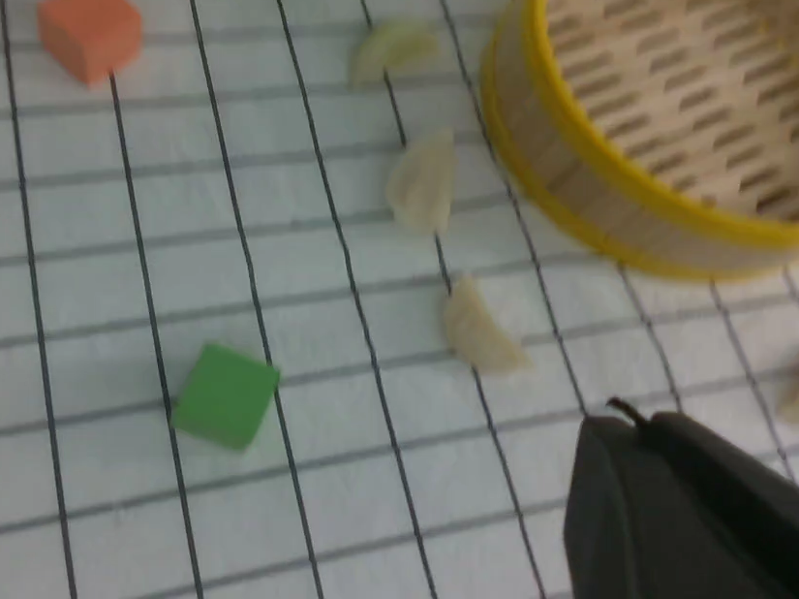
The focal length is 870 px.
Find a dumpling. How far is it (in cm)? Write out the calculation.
Location: (479, 343)
Edges: (450, 296), (503, 372)
Size in the image = sqrt((503 - 450)^2 + (372 - 296)^2) = 93 px
True size ≈ 4.6 cm
Distance from the camera = focal length * true size / size in the image = 870 * 4.6 / 93 = 43.0 cm
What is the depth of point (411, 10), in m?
0.522
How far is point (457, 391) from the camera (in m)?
0.422
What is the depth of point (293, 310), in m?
0.423
